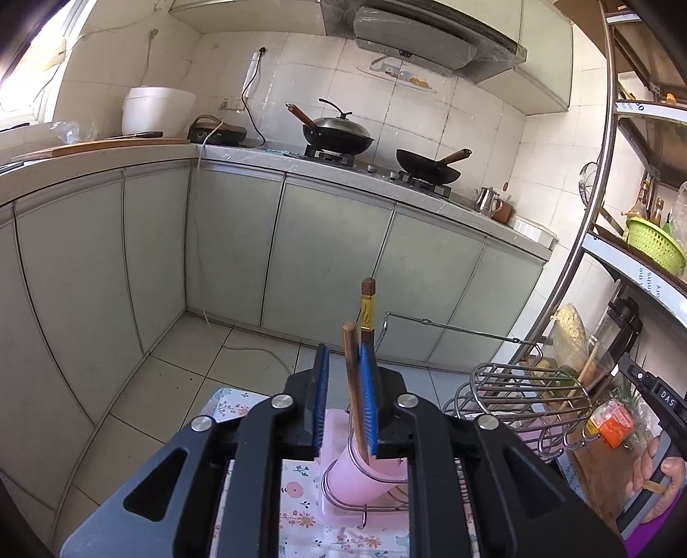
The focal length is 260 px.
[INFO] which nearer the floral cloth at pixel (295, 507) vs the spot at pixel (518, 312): The floral cloth at pixel (295, 507)
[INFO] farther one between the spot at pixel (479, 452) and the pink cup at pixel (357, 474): The pink cup at pixel (357, 474)
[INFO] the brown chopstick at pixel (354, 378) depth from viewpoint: 0.126 m
